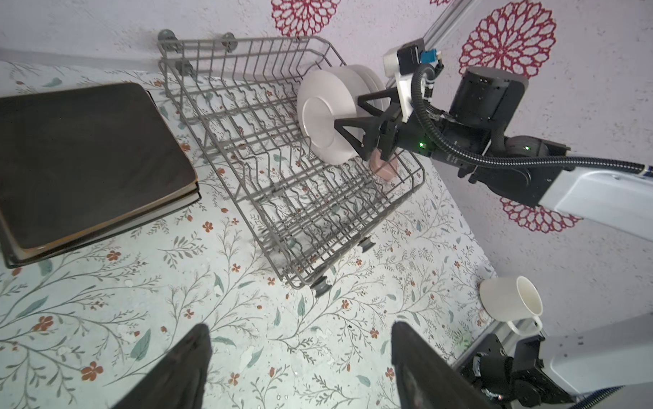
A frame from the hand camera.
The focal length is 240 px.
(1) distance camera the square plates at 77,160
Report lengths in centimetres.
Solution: 28.3
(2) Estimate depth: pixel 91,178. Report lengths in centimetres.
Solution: 28.3
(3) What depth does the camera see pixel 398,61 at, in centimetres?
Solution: 32.7
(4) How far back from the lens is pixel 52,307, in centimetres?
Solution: 25.9
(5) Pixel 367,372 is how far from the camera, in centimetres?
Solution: 42.5
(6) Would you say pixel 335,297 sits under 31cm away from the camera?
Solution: No
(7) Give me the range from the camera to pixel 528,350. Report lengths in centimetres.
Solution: 47.1
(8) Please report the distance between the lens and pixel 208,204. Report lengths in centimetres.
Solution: 40.0
